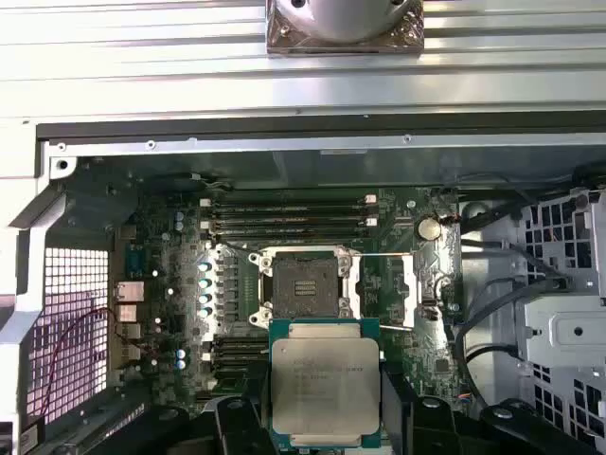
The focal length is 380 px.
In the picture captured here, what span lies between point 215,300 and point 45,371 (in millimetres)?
138

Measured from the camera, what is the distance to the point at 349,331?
0.156 meters

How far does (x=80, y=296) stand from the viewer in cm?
27.0

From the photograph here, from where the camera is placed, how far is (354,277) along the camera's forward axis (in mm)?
338

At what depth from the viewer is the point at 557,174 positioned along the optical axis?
1.018 ft

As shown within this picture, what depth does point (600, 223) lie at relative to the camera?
0.262 metres

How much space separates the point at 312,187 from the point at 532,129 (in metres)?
0.187

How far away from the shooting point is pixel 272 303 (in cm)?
33.8

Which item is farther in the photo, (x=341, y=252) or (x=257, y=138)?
(x=341, y=252)

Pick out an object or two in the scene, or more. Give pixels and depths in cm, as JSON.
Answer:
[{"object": "cpu", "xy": [325, 389], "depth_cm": 14.9}]

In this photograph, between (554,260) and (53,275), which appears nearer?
(53,275)

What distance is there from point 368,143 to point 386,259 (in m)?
0.165

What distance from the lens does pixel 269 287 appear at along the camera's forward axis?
34.0cm

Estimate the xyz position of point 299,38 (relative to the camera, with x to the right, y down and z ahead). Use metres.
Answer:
(-0.001, -0.184, 0.356)

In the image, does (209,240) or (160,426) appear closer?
(160,426)

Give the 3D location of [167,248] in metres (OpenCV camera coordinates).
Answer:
(-0.124, 0.016, 0.347)

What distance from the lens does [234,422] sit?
0.100m

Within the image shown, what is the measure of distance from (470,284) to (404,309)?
0.070 metres
